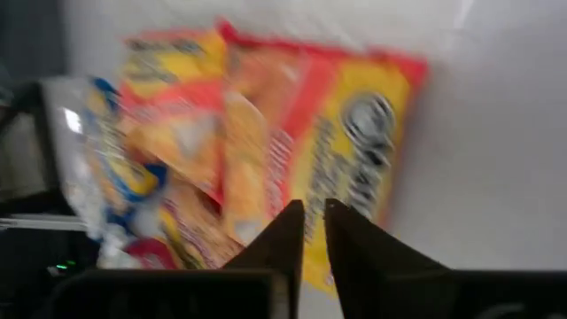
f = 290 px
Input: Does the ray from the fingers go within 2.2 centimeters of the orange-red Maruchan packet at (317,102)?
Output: No
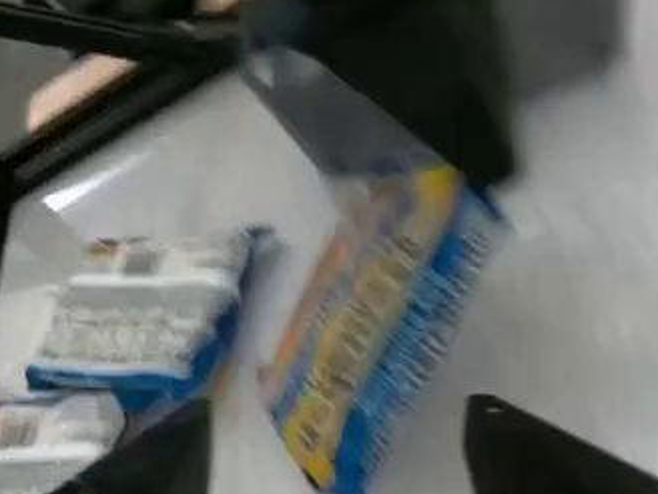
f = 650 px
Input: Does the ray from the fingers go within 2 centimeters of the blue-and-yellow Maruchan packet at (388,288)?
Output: No
